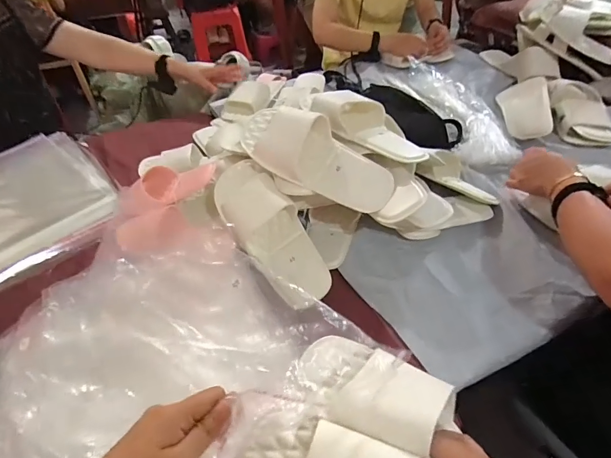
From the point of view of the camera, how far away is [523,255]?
2.118 ft

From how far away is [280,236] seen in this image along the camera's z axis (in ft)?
2.067

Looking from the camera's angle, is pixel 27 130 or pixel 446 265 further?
pixel 27 130

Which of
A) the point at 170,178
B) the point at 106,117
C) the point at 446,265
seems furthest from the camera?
the point at 106,117

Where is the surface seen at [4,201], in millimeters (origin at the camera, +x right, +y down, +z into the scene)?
(-596, -55, 772)

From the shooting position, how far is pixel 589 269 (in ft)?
1.591

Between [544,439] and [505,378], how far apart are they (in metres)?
0.098

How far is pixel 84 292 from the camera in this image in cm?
55.0

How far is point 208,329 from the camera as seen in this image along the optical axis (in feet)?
1.685

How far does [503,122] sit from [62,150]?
99.6cm

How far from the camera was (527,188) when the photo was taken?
2.173 ft

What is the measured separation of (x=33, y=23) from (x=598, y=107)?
52.74 inches

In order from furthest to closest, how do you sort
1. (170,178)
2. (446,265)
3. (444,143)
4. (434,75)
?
(434,75)
(444,143)
(170,178)
(446,265)

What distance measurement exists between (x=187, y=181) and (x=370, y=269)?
360mm

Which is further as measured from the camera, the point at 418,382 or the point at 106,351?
the point at 106,351

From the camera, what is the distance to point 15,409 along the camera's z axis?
0.456 meters

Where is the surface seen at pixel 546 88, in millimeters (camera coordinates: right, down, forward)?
(547, -320, 885)

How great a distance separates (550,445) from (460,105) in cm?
71.4

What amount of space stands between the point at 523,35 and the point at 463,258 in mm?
734

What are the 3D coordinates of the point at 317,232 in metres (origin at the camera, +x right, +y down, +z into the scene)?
(0.020, 0.007, 0.688)

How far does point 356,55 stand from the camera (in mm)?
1193

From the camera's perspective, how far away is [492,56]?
3.733ft

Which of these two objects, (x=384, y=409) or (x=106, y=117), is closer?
(x=384, y=409)
